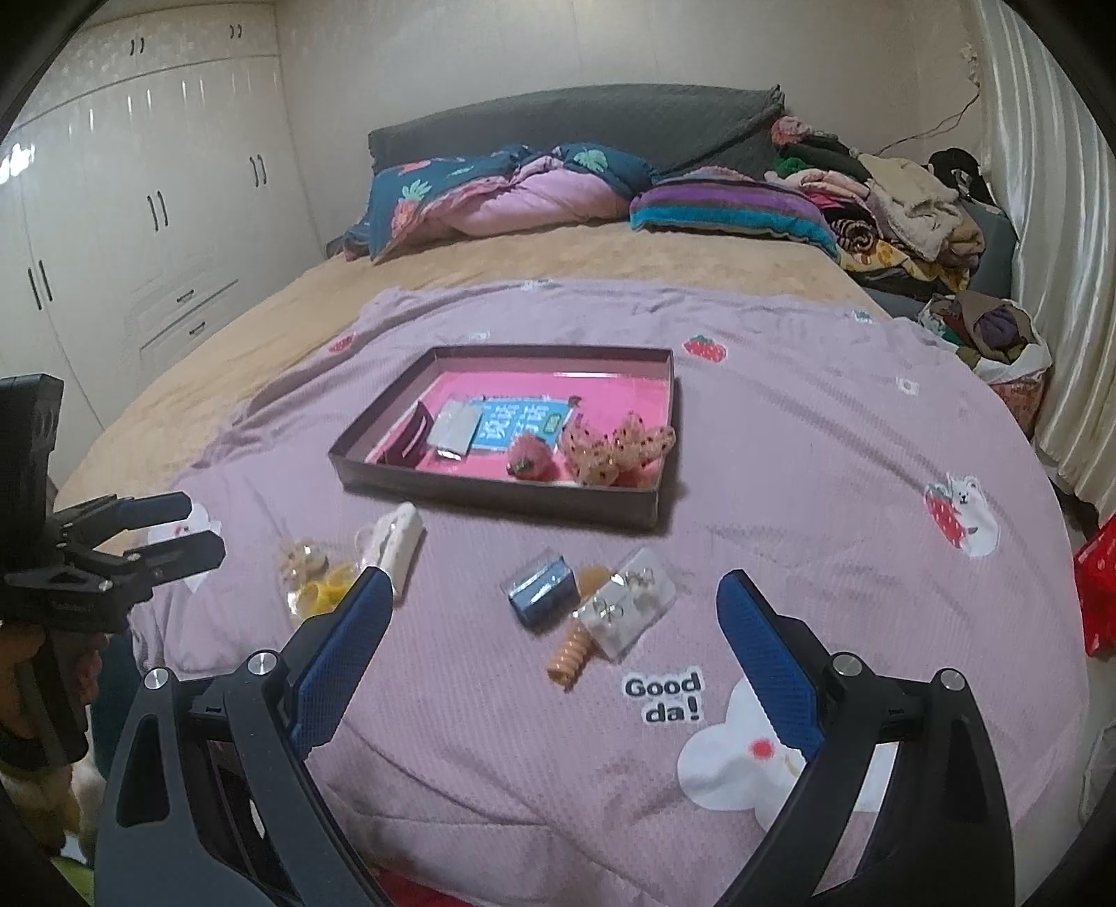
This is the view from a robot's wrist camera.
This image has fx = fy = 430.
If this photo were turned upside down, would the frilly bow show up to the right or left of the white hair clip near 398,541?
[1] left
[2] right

[1] left

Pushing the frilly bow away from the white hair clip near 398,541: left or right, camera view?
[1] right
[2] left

[1] right

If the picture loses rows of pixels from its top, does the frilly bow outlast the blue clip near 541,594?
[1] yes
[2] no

[2] no

